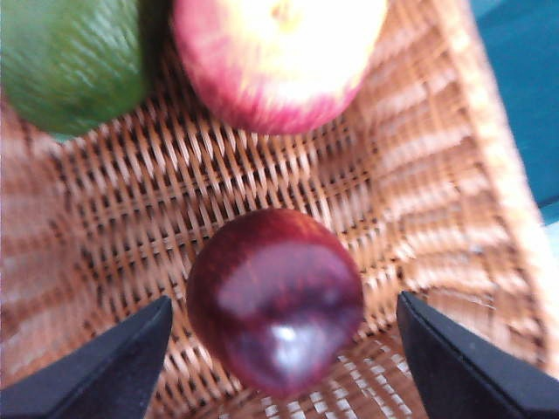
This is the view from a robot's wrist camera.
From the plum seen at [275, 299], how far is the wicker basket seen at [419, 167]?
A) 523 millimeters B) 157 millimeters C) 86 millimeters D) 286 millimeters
C) 86 millimeters
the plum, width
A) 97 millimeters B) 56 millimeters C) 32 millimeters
B) 56 millimeters
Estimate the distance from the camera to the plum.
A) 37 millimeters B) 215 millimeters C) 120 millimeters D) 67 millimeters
C) 120 millimeters
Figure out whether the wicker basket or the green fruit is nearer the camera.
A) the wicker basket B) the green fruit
B) the green fruit
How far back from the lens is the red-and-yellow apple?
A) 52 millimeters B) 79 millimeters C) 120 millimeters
C) 120 millimeters
